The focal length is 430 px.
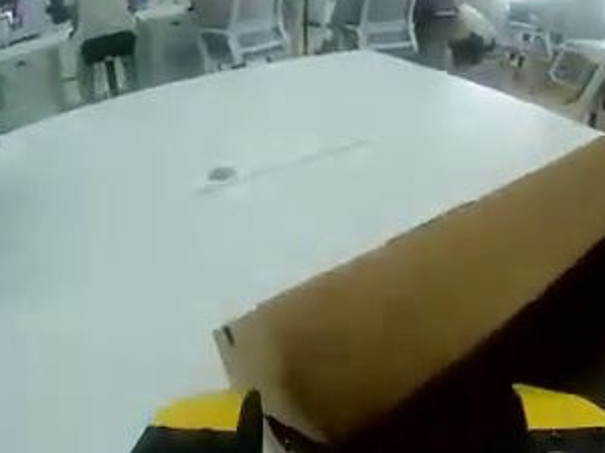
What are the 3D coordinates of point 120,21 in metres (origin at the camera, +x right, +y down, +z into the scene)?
(-1.176, -1.228, 2.265)

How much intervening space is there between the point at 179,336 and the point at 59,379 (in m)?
0.124

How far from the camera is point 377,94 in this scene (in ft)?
2.930

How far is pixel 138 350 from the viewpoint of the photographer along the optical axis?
0.354 meters

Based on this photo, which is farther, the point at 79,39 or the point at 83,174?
the point at 79,39

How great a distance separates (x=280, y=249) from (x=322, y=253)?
0.153 ft

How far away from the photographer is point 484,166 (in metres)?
0.596

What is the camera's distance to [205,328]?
0.375 m

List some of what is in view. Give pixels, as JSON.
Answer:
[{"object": "shoe box", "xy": [492, 413]}]

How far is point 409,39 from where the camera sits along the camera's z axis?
10.244ft

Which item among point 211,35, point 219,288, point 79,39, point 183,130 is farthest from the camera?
point 211,35

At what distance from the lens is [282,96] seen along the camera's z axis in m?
0.904

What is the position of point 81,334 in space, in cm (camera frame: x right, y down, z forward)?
(-21.8, 10.5, 36.9)

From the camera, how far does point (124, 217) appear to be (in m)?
0.534

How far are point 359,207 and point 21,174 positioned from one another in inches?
24.57

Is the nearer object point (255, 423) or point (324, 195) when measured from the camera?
point (255, 423)

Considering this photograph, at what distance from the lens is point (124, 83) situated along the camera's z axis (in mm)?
2612

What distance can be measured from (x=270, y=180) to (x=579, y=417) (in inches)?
20.97
